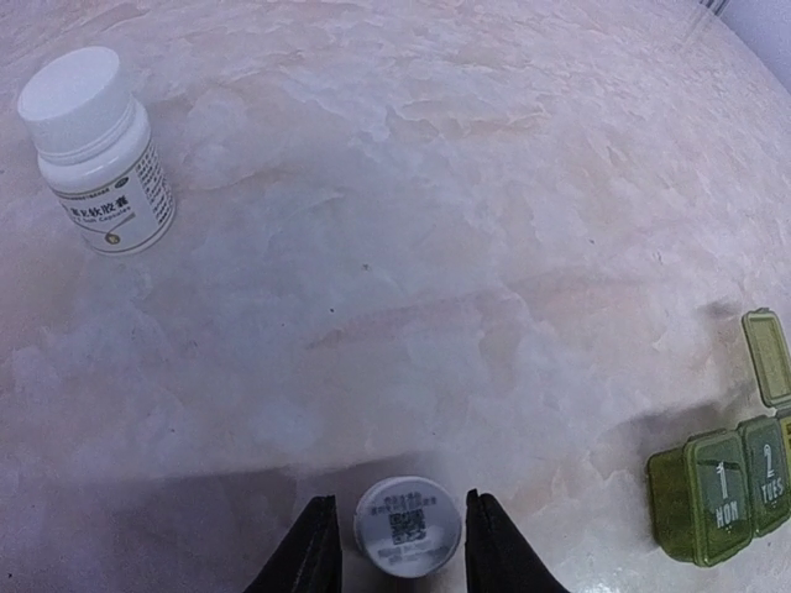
(1) If a cover slid in from the right edge of the image, would the round white cap at 408,523 be hidden after or before the capped small white bottle at 93,148?
(1) before
(2) after
Solution: (1)
(2) If an outpainting tool extended the scene outward past the round white cap at 408,523, away from the capped small white bottle at 93,148, which border would grow, left or right?
(1) right
(2) left
Solution: (1)
